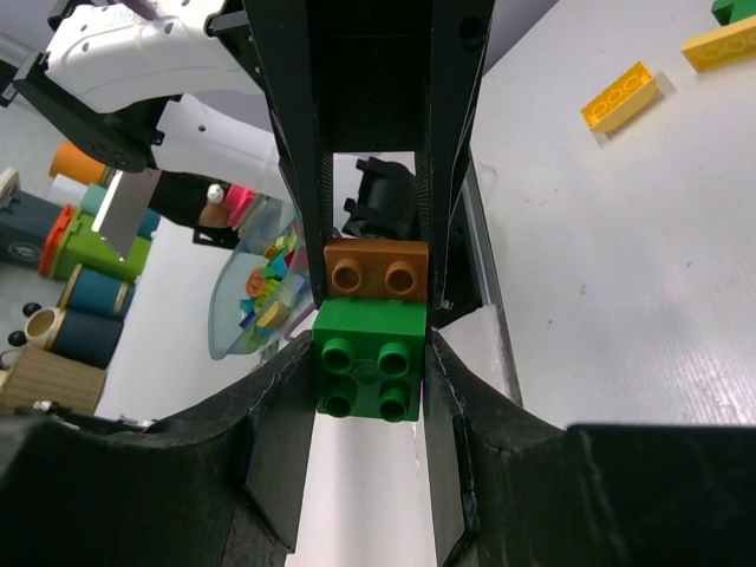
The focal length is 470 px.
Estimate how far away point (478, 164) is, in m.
0.589
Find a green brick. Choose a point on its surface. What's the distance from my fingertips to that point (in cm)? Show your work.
Where the fingertips would meet: pixel (370, 339), depth ≈ 14.9 cm
Green brick: pixel (369, 362), depth ≈ 13.4 cm
Ahead = object depth - fingertip depth = 13.4 - 14.9 = -1.5 cm
Right of the fingertips ≈ 0.0 cm
Down from the fingertips ≈ 0.5 cm
Distance = √(ahead² + right² + down²) = √((-1.5)² + 0.0² + 0.5²) = 1.6 cm
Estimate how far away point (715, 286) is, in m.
0.314
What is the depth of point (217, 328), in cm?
97.9
